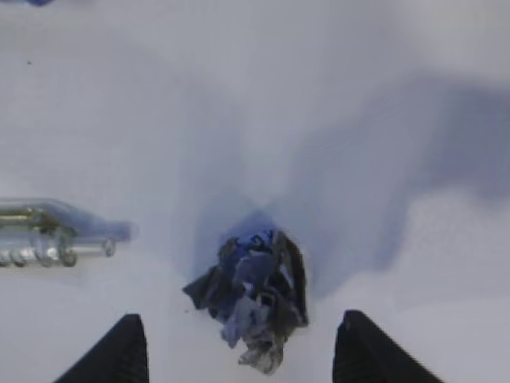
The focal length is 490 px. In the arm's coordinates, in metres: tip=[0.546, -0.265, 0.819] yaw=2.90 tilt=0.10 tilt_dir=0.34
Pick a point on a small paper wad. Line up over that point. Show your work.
Small paper wad: pixel (252, 296)
Where the gripper would land: (236, 326)
Offset right in the picture ≈ 0.003 m
Offset up in the picture ≈ 0.007 m
Picture right, in the arm's axes = (cos(yaw), sin(yaw)) = (cos(2.90), sin(2.90)) = (-0.971, 0.239)
Picture up, in the arm's axes = (-sin(yaw), cos(yaw)) = (-0.239, -0.971)
Move = offset right * picture right + offset up * picture up = 0.003 * (-0.971, 0.239) + 0.007 * (-0.239, -0.971) = (-0.005, -0.006) m
Goal = tip + move = (0.546, -0.265) + (-0.005, -0.006) = (0.541, -0.271) m
Length of the move = sqrt((-0.005)^2 + (-0.006)^2) = 0.008 m
Lined up to begin with (within 0.02 m)? 0.008 < 0.02, so yes
